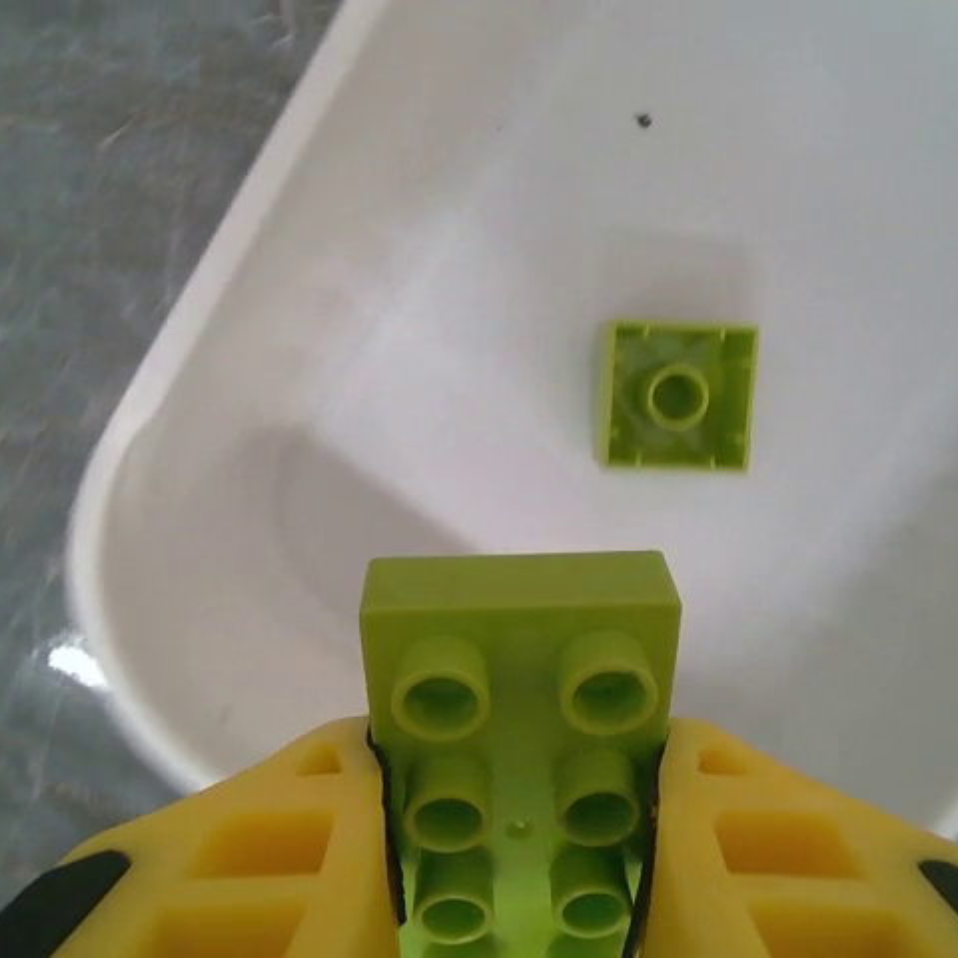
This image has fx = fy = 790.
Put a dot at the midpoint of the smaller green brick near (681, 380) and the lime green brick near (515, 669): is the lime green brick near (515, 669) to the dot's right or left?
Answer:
Left.
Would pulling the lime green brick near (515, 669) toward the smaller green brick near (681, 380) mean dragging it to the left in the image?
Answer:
No.
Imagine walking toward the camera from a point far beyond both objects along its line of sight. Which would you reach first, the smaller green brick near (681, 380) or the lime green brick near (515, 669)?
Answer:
The smaller green brick.
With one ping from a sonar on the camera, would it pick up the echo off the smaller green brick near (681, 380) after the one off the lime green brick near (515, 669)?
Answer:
Yes.
